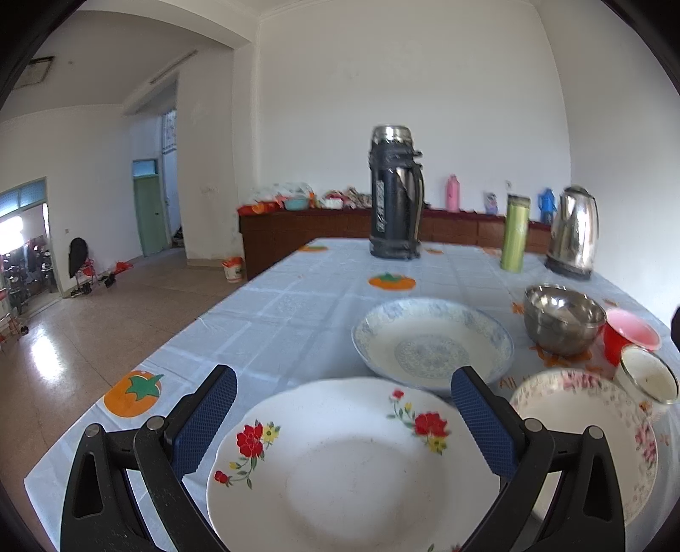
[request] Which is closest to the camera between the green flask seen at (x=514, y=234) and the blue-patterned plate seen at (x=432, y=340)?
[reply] Closer: the blue-patterned plate
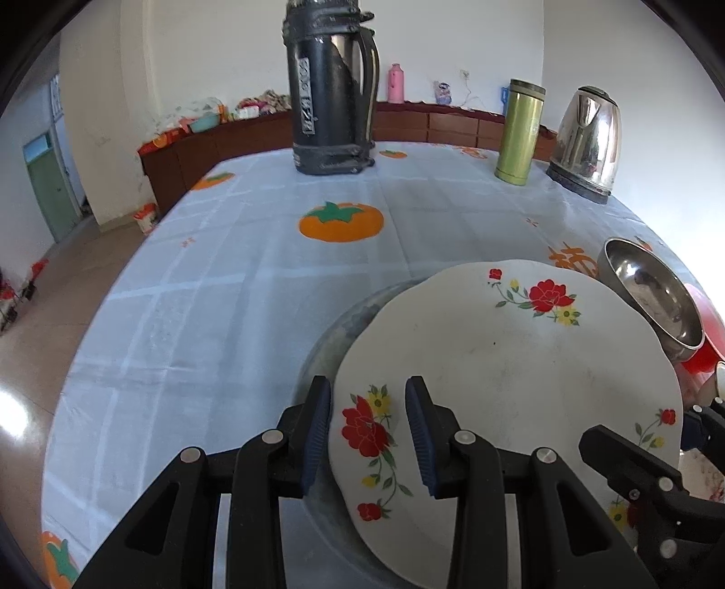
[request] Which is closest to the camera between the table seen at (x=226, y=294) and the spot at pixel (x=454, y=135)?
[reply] Closer: the table seen at (x=226, y=294)
